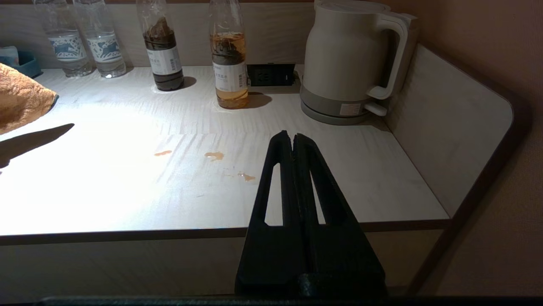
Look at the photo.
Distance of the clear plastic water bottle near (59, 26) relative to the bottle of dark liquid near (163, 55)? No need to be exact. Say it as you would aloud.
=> two hundred sixty-seven millimetres
